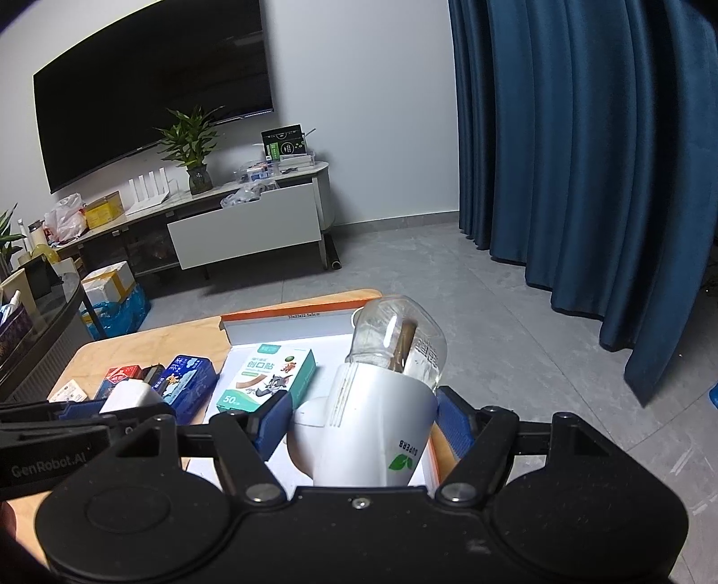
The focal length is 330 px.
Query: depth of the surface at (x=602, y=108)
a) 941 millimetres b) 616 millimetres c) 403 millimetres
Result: b) 616 millimetres
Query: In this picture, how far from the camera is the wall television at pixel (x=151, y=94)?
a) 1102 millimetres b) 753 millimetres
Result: a) 1102 millimetres
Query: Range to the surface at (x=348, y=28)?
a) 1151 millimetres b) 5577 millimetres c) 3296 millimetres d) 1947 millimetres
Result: a) 1151 millimetres
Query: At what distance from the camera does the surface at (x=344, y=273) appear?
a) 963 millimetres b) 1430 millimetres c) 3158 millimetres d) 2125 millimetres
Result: b) 1430 millimetres
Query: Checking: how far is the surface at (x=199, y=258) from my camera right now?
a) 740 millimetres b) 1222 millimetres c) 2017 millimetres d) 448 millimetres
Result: b) 1222 millimetres
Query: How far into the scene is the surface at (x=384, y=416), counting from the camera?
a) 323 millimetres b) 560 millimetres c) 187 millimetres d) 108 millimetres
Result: d) 108 millimetres
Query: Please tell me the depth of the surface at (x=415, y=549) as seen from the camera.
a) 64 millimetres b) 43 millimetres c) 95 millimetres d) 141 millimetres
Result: b) 43 millimetres
